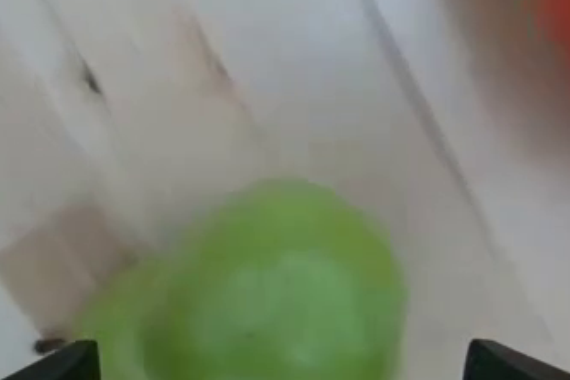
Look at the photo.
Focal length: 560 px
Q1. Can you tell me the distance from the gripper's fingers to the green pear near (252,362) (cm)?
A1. 0.6

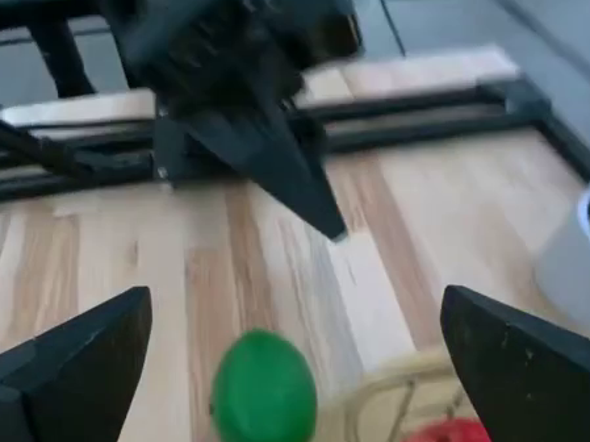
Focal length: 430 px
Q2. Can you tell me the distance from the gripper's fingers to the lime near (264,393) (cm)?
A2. 16.5

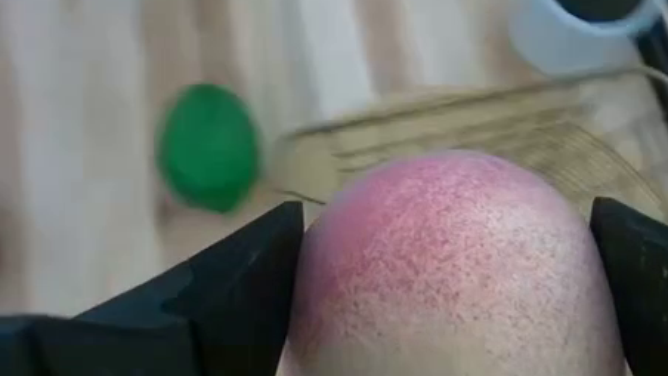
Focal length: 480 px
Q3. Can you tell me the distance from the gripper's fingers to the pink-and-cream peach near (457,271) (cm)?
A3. 2.7

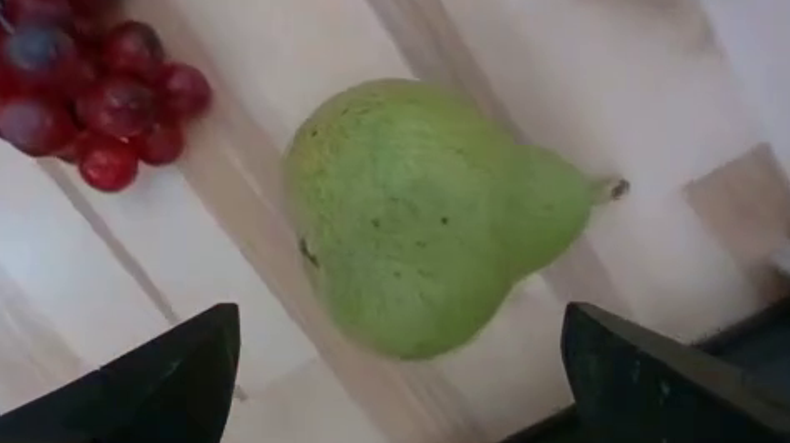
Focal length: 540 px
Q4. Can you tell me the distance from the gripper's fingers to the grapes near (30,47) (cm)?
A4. 11.9

